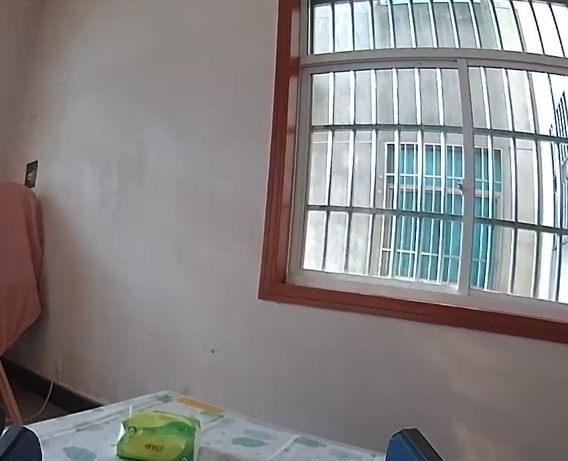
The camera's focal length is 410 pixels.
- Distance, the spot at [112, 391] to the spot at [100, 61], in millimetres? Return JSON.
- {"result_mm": 2022}
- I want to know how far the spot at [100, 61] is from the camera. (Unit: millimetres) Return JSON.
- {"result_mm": 2315}
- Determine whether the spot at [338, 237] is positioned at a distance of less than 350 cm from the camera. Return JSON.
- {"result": true}
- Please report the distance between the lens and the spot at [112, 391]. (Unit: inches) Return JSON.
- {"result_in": 74.1}
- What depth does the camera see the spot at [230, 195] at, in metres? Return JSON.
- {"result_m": 1.760}
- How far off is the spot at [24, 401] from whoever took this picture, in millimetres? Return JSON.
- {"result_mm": 1983}
